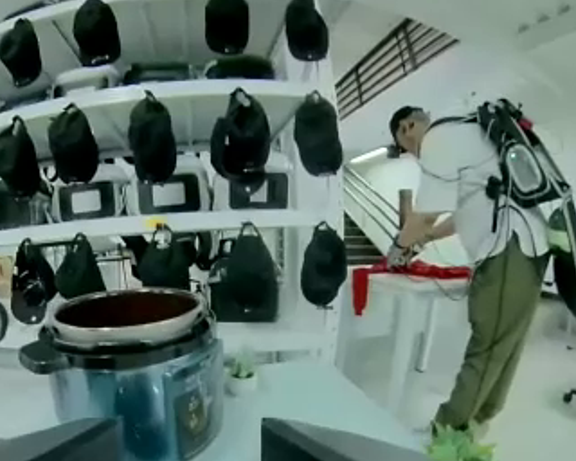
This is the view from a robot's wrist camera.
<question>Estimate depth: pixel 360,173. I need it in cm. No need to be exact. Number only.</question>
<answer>599</answer>
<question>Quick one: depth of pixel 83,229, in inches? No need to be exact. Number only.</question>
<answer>27</answer>
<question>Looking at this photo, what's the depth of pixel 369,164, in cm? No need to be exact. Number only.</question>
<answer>598</answer>
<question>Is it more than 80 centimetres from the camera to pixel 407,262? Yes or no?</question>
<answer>yes</answer>
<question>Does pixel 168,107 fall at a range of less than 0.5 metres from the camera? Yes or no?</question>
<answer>no</answer>
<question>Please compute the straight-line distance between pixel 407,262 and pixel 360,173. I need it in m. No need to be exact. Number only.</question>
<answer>4.82</answer>
